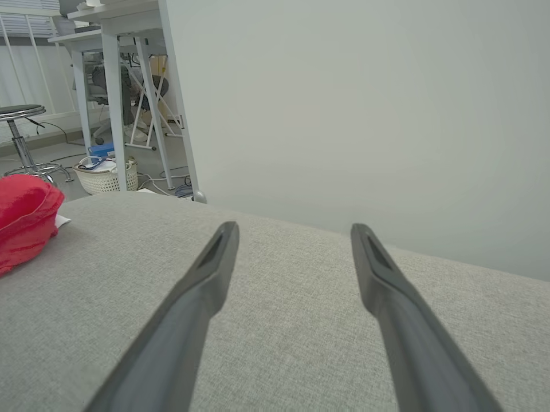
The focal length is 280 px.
Query: What is the true 3D distance from the surface at (243, 46) to the surface at (126, 119) (millimeters)?
Result: Approximately 2286 mm
Query: How much further from the camera does the surface at (149, 257) appear to be than the surface at (395, 329) (millimeters)?
Result: Approximately 252 mm
Query: Find the real distance, not the image one, between the surface at (458, 276) and the surface at (492, 100). Give it in millimeters.
Result: Approximately 291 mm
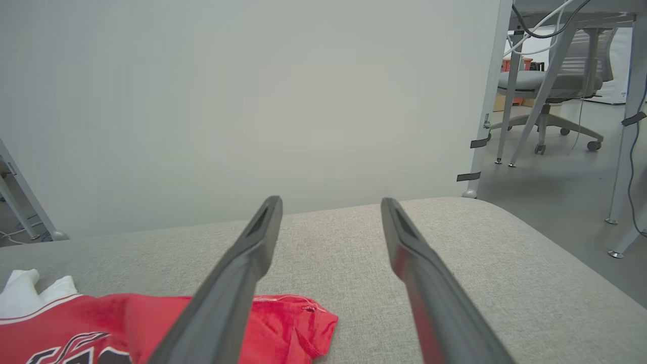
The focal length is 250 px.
Query: What is the true 3D distance from the surface at (295, 107) to the surface at (267, 207) (millimeters)?
Result: Approximately 501 mm
Query: How much further from the camera does the surface at (333, 188) appear to be than the surface at (293, 41) (millimeters)?
Result: Approximately 156 mm
Query: Find the real distance, not the image one, between the surface at (333, 188) and the surface at (226, 76). Give it in millimeters.
Result: Approximately 366 mm
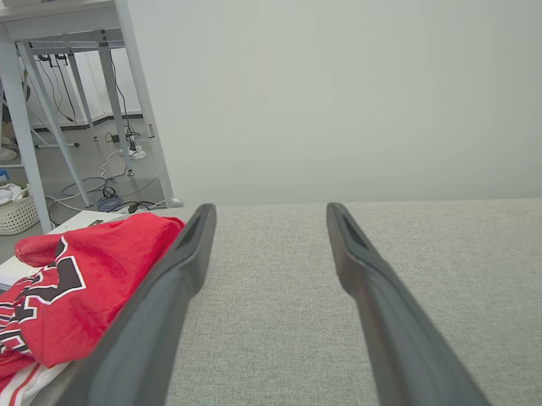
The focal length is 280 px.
Query: What is the true 3D distance from the surface at (147, 168) to the surface at (156, 49) (millimeters)?
Result: Approximately 1266 mm
Query: Find the real distance, not the image one, between the surface at (515, 141) and the surface at (314, 332). Give it in millimeters.
Result: Approximately 702 mm
